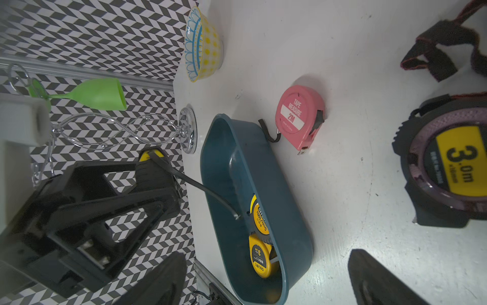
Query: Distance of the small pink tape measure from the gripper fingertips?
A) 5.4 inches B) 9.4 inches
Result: A
